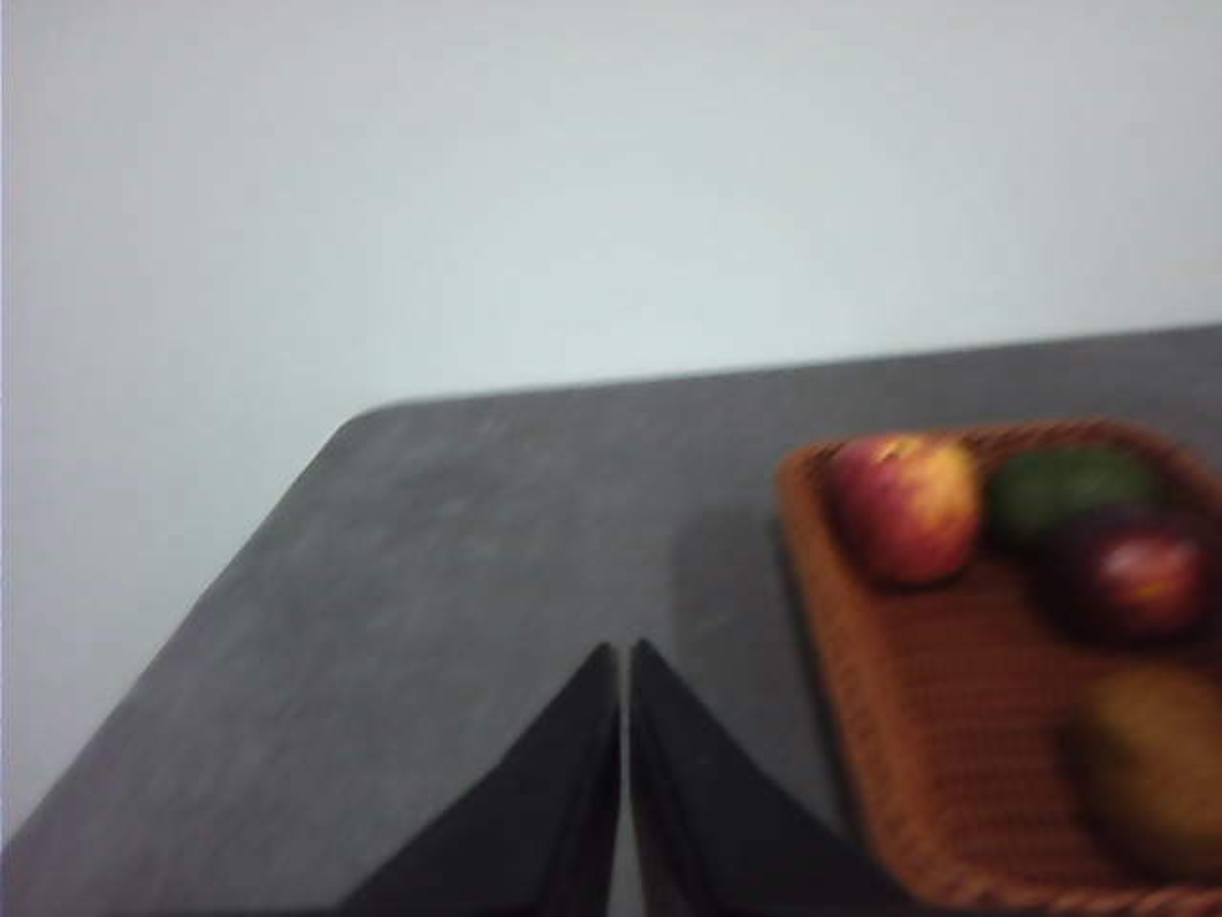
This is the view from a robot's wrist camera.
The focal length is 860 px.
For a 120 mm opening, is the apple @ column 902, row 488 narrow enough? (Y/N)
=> Y
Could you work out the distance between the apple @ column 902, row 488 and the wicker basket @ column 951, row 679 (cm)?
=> around 8.7 cm
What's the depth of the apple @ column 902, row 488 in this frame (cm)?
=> around 40.1 cm
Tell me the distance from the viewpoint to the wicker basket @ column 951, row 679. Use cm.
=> around 36.9 cm
